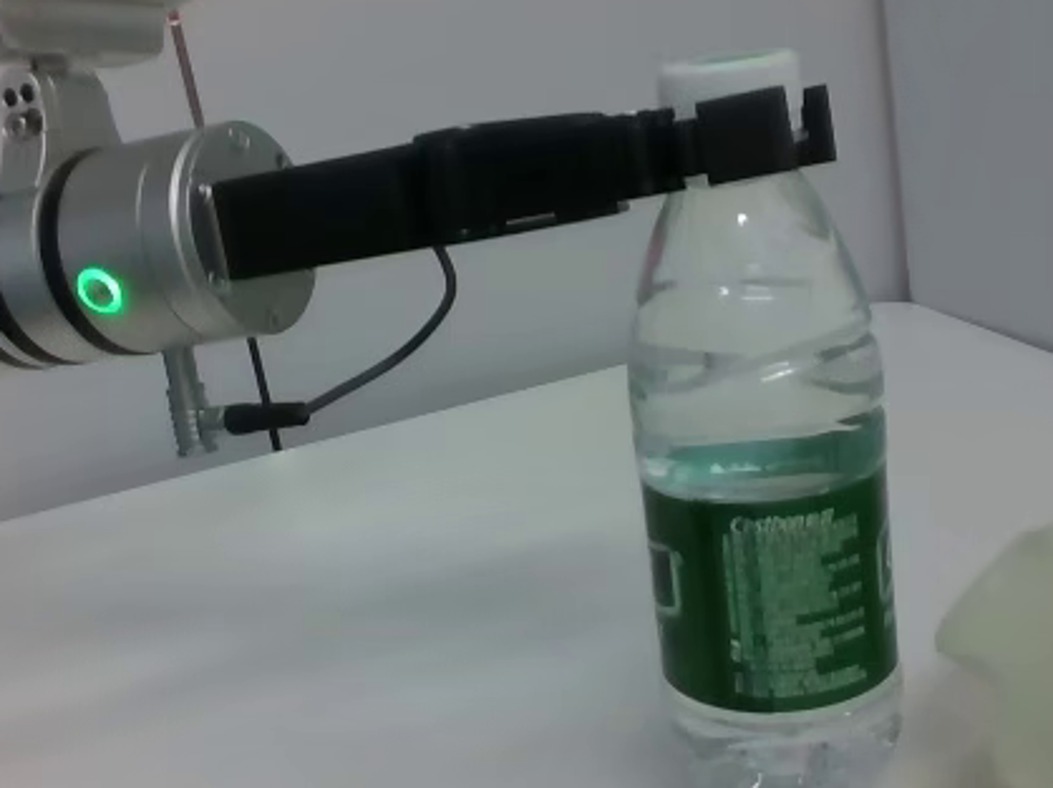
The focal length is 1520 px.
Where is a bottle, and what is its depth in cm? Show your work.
Pixel: (754, 371)
Edges: (647, 505), (886, 491)
Apparent size = sqrt((886 - 647)**2 + (505 - 491)**2) = 239 px
True size ~ 5.6 cm
Depth = focal length * true size / apparent size = 1520 * 5.6 / 239 = 35.6 cm
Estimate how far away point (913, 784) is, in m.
0.424
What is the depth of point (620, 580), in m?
0.572
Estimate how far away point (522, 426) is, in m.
0.750
